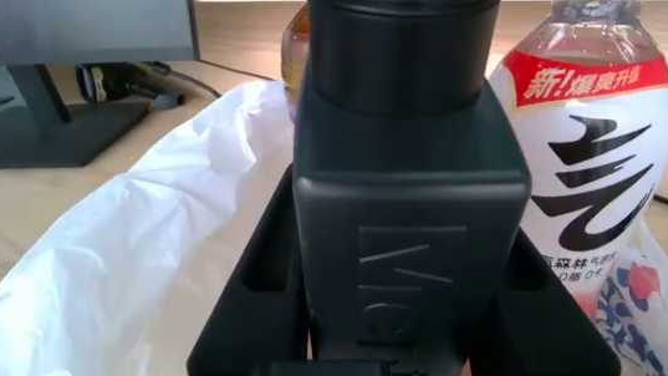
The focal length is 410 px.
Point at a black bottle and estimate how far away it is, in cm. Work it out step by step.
Location: (411, 172)
Endpoints: (294, 174), (528, 174)
Span in pixels = 528 - 294 = 234 px
Physical span ≈ 3.3 cm
Distance from the camera = focal length · physical span / span in pixels = 410 · 3.3 / 234 = 5.8 cm
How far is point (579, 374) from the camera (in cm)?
6.4
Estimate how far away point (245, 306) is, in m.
0.075
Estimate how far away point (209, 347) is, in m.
0.068
